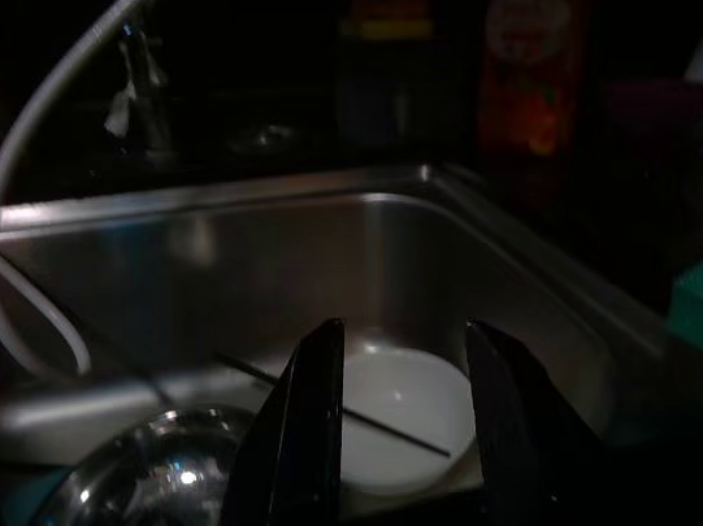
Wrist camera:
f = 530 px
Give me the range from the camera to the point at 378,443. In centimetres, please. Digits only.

42.7

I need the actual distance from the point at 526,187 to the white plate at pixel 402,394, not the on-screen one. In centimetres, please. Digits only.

20.8

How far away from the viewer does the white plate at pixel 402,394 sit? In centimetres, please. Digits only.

46.5

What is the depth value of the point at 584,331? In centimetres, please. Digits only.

30.0

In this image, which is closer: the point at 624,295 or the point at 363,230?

point at 624,295

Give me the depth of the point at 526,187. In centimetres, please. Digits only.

42.4

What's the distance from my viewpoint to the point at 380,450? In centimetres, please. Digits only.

42.1

